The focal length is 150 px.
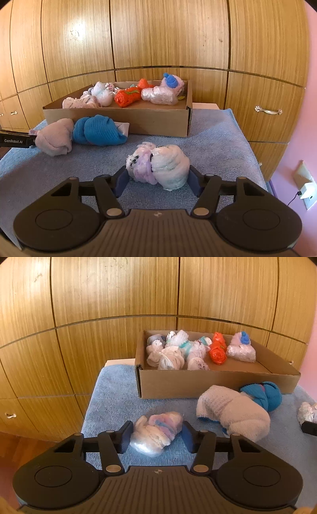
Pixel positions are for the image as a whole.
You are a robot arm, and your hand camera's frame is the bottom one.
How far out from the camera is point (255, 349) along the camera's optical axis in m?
0.335

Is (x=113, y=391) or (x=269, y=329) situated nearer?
(x=113, y=391)

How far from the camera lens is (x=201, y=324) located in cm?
36.7

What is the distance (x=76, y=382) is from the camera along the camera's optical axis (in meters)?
0.441

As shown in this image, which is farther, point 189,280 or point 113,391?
point 189,280

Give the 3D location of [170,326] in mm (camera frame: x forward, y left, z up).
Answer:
(377, -28, 176)

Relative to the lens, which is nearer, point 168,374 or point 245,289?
point 168,374

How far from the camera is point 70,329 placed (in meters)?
0.336

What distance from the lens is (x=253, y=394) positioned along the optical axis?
0.164 m

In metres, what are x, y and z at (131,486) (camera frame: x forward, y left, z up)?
(0.049, 0.012, -0.039)

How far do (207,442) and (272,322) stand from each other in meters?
0.509

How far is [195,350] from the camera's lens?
264 mm

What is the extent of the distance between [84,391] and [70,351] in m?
0.151

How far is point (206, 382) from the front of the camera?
0.193m

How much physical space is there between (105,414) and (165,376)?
9.9 cm

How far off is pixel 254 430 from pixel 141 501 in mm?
126

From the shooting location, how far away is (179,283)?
0.300 m
